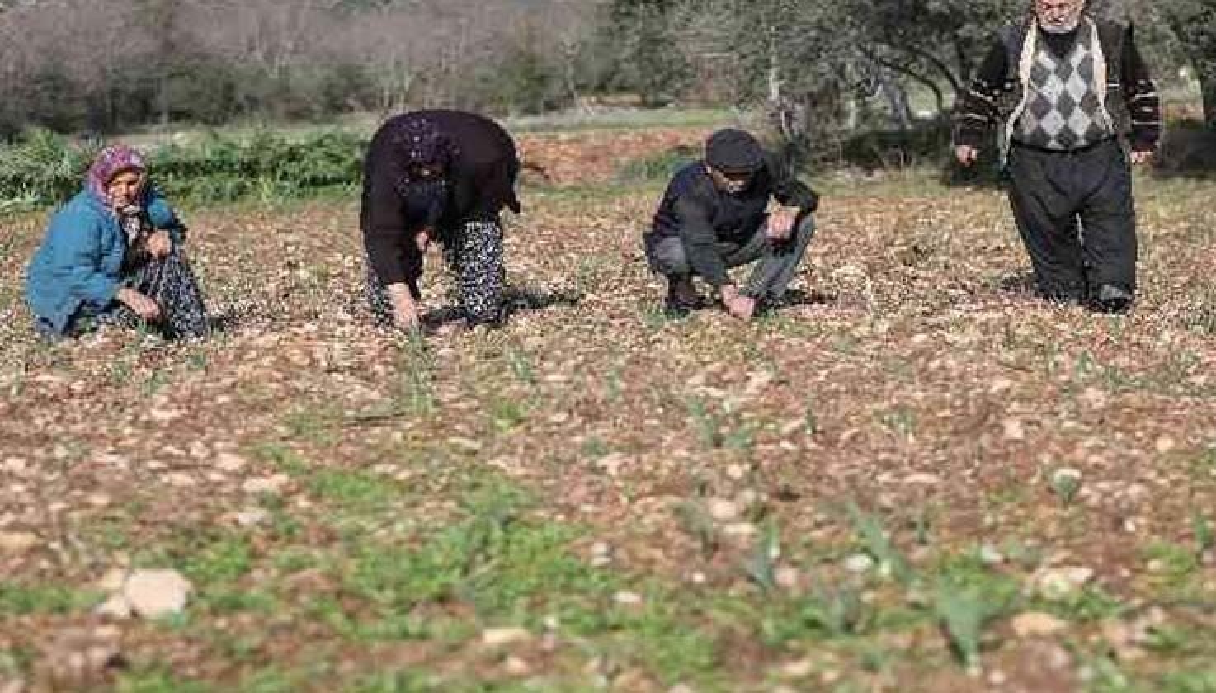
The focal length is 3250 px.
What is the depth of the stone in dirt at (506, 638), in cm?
879.7
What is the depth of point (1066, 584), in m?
9.18
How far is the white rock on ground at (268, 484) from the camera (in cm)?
1135.2
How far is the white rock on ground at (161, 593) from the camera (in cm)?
931.2
